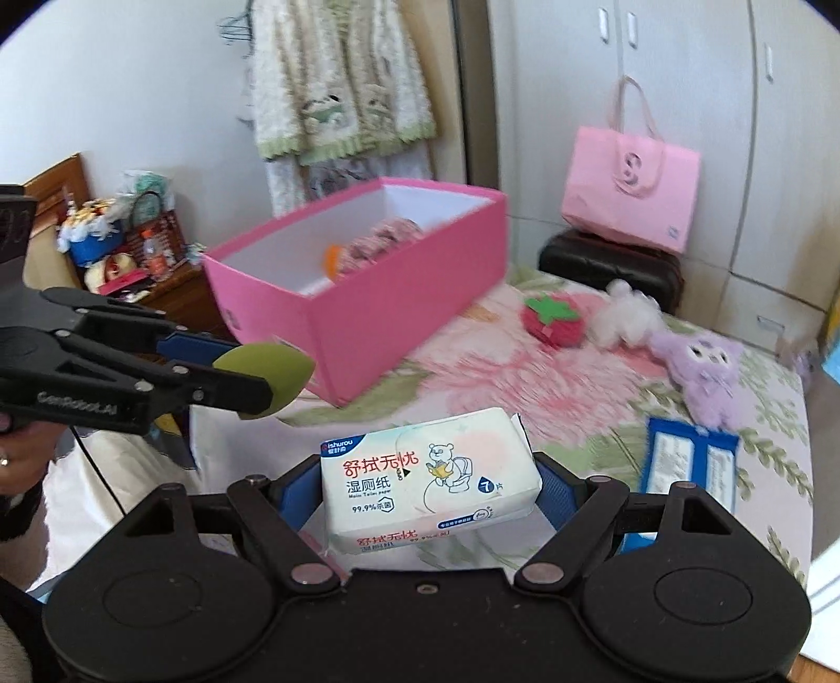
In the real world, how long is the wet wipes pack located at (409, 485)?
7.1 centimeters.
So how far away from us is the wet wipes pack located at (409, 485) in this picture?
12.4 centimeters.
The purple plush located at (704, 361) from the pink box located at (360, 323), distance?
29.6 centimeters.
Where along the depth axis is the purple plush located at (704, 361), counting from the camera?
27.7 centimeters.
